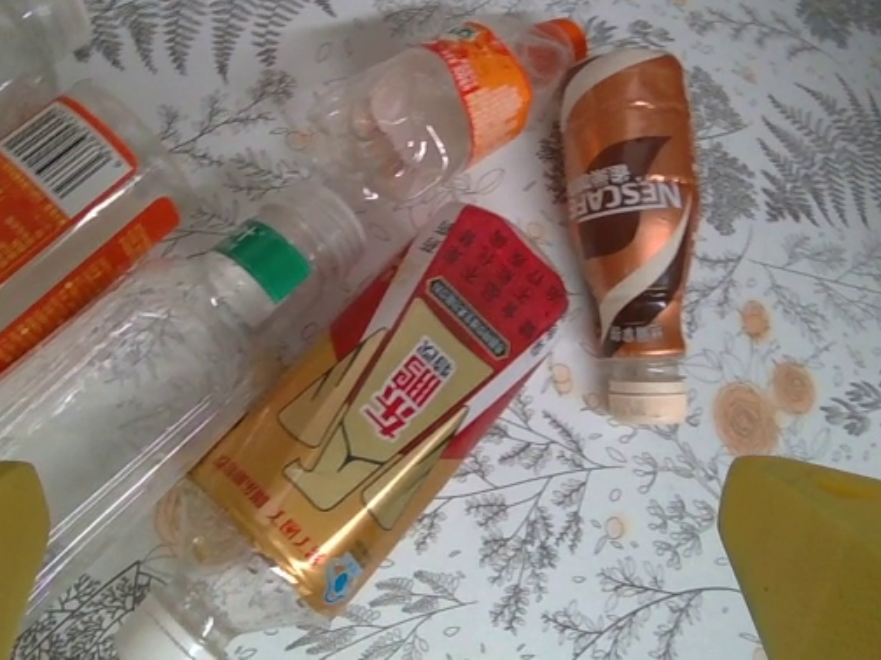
**Question:** By how much should the gripper move forward to bring its tips level with the orange label at (493, 84)? Report lengths in millimeters.
**Answer:** 211 mm

**Question:** How far should the hand move laterally to line up with the orange label at (493, 84)? Report lengths in millimeters.
**Answer:** right: 48 mm

